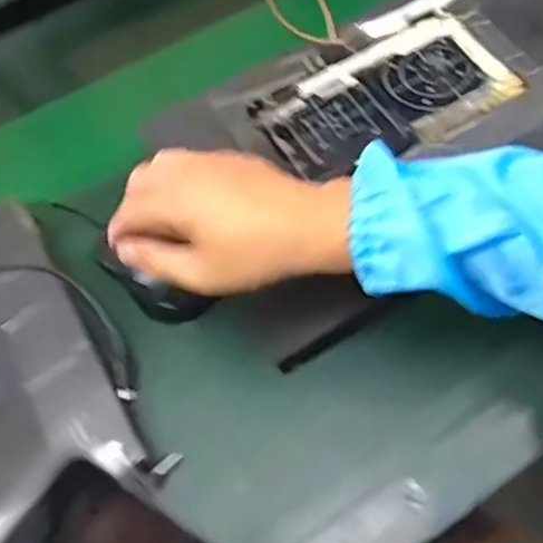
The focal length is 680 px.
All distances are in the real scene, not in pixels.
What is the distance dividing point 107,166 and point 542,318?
634mm

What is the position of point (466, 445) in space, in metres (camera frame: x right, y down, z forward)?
(0.124, 0.109, 0.431)

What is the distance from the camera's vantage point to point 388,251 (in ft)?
1.273

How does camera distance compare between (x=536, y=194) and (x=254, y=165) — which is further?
(x=254, y=165)

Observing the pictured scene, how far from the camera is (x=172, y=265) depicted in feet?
1.408

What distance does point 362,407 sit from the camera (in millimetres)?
461

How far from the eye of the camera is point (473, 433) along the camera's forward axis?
1.413 ft

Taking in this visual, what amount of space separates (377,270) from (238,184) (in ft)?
0.360

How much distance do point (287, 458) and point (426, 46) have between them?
1.216 feet

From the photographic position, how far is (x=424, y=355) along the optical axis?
0.448 metres

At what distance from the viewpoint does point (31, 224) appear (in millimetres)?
568

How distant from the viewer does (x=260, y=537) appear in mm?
450

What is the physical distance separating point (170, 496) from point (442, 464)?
176 millimetres

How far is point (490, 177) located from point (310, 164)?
199mm

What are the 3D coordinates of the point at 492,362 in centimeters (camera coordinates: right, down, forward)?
(14.0, 5.7, 42.6)

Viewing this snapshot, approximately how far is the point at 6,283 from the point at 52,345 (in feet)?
0.228

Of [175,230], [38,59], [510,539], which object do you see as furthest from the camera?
[510,539]

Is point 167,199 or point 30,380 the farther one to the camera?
point 30,380

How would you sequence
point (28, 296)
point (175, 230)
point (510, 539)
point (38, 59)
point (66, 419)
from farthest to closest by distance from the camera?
point (510, 539) → point (38, 59) → point (28, 296) → point (66, 419) → point (175, 230)

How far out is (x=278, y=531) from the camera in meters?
0.451

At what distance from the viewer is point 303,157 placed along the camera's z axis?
55.4cm

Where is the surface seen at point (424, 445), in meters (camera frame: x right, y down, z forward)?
(0.099, 0.111, 0.442)

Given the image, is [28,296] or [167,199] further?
[28,296]
